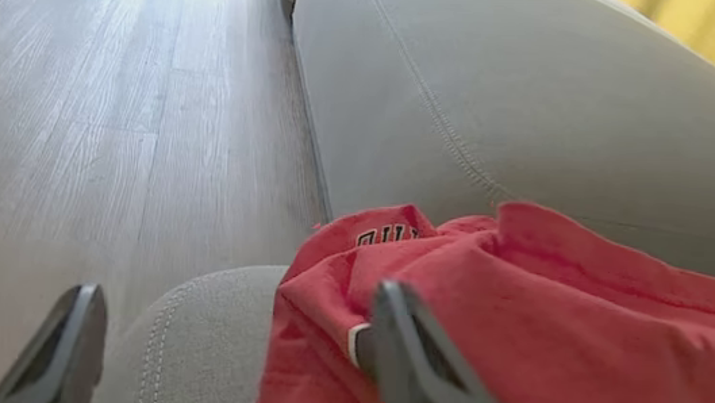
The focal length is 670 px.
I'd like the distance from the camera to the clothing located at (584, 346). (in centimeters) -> 18.6
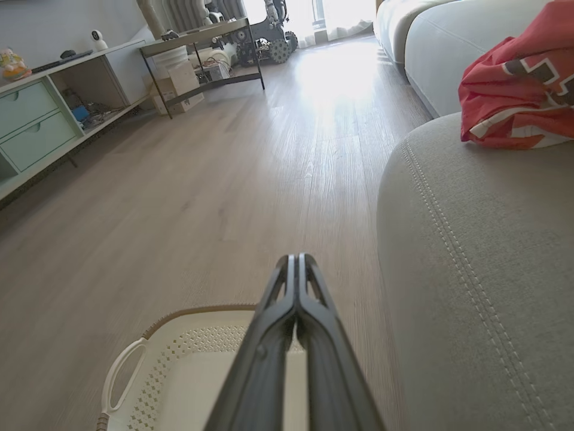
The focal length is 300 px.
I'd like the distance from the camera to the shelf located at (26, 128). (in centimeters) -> 144.8
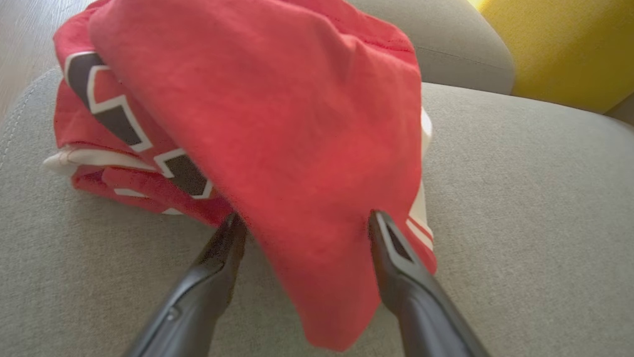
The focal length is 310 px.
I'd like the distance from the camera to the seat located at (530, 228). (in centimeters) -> 30.1
